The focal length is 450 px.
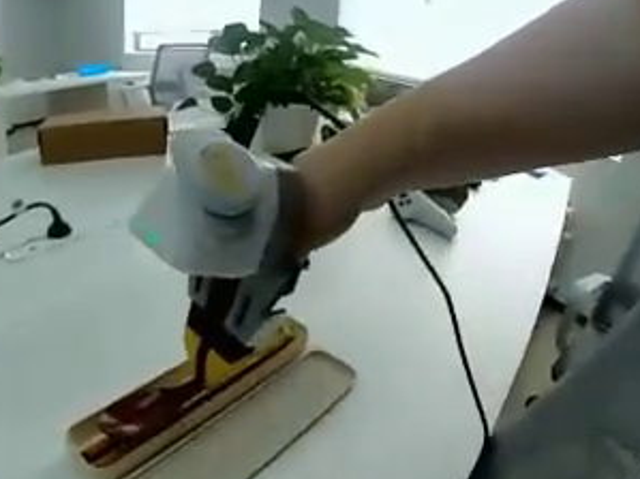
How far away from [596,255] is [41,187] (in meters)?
2.39

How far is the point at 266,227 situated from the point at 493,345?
0.37 meters

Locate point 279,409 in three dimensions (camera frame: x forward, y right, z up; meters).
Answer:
(0.354, -0.031, -0.139)

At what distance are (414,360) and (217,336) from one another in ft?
0.73

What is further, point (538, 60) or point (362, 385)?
point (362, 385)

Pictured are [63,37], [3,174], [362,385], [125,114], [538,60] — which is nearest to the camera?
[538,60]

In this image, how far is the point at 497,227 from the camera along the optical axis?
2.887 feet

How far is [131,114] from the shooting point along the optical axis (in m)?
0.98

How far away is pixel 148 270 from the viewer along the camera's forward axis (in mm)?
523

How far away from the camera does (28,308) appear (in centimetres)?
41.6

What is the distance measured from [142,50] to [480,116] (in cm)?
445.6

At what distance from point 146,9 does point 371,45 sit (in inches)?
94.05

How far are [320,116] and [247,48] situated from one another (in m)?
0.24

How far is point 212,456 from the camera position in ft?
0.98

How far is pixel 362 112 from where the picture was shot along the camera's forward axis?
117.2 cm

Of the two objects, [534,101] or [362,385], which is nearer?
[534,101]

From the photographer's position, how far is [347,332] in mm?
469

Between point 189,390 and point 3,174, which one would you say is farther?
point 3,174

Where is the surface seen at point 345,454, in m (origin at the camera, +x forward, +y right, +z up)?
(0.322, 0.025, -0.162)

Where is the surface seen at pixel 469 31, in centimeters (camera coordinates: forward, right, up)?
(227.3, 88.0, 119.3)

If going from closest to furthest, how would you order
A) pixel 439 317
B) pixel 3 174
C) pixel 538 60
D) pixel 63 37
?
pixel 538 60, pixel 439 317, pixel 3 174, pixel 63 37

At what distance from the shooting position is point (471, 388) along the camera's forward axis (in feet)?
1.33

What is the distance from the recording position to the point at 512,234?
2.841 ft
